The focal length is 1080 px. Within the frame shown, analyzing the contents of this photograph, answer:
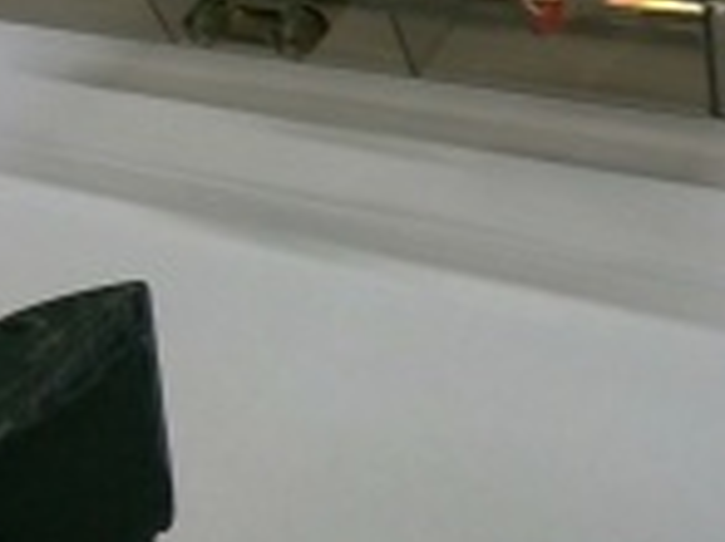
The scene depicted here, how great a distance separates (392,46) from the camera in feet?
0.80

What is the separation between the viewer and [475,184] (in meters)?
0.27

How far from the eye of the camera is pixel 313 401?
23.7cm

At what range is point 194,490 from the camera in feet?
0.75

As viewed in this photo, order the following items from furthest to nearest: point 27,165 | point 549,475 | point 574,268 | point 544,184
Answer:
point 27,165 → point 544,184 → point 574,268 → point 549,475

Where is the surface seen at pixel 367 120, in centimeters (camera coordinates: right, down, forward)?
(0.2, -4.2, 30.2)

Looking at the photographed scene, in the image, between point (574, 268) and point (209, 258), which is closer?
point (574, 268)

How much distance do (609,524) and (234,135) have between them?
166 millimetres

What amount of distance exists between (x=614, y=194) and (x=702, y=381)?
0.202ft

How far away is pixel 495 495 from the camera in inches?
8.15

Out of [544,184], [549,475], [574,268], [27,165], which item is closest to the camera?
[549,475]

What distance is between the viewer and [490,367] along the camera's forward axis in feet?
0.75

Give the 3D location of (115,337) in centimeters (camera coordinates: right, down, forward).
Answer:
(-1.7, 0.5, 8.3)

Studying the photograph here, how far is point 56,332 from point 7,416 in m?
0.01

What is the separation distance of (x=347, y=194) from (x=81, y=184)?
0.08m

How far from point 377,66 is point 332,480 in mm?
96

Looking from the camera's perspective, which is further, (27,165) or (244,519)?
(27,165)

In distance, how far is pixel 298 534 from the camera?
0.21 m

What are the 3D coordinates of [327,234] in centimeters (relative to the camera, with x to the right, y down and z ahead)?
(-0.7, -0.9, 27.4)

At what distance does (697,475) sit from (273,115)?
169mm

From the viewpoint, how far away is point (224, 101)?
0.33 meters

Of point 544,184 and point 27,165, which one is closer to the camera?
point 544,184

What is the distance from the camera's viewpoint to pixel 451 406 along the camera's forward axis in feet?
0.74
